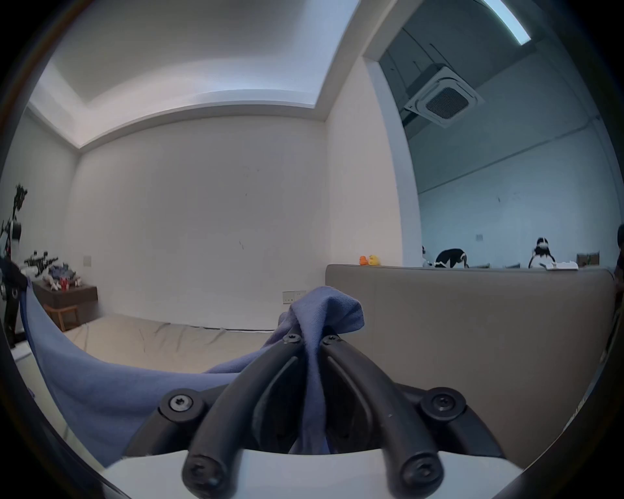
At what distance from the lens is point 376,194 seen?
2.714ft

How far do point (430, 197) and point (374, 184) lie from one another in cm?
338.1

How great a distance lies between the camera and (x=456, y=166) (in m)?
2.561

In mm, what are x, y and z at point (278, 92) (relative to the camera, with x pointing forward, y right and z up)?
(1298, -319, 1476)

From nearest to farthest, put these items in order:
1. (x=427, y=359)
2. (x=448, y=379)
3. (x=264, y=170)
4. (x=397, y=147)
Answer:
1. (x=448, y=379)
2. (x=427, y=359)
3. (x=397, y=147)
4. (x=264, y=170)

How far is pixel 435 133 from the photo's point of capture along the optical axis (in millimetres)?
2858

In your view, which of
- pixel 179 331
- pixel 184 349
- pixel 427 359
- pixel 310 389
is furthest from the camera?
pixel 179 331

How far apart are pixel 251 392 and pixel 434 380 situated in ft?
1.784

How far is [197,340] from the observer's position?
1009mm

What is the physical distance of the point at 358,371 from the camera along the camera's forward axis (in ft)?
0.203

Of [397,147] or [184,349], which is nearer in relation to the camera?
[397,147]

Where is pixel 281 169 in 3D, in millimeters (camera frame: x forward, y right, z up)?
(1455, -255, 682)

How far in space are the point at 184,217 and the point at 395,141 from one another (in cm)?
152.1

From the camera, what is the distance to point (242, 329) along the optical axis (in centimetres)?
127.6

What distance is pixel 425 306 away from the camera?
432mm

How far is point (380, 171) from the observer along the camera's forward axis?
779 millimetres

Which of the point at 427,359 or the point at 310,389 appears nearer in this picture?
the point at 310,389

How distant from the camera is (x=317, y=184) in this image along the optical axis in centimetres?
151.1

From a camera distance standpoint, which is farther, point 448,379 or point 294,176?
point 294,176

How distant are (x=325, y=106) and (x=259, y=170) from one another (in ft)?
2.770

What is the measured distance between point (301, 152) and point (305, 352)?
5.568 feet

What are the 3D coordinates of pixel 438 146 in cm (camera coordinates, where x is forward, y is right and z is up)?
(285.8, 264.7, 217.1)

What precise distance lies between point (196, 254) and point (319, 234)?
99.1 centimetres
